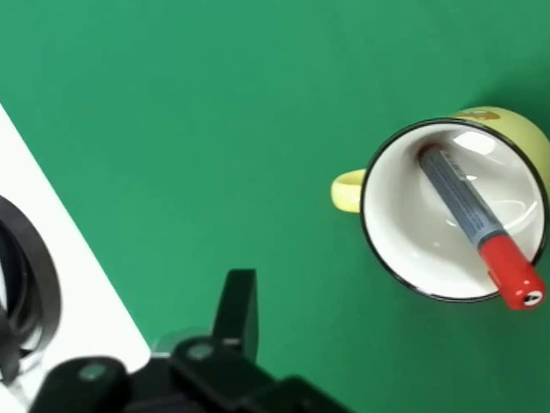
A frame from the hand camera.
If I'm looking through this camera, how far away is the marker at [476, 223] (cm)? Maybe 30.2 cm.
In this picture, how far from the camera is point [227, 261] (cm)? About 51.5 cm.
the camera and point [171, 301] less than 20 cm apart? No
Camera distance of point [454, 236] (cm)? 33.1 cm or so.
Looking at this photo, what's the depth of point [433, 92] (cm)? It's 38.4 cm away.
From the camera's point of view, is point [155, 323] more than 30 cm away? Yes
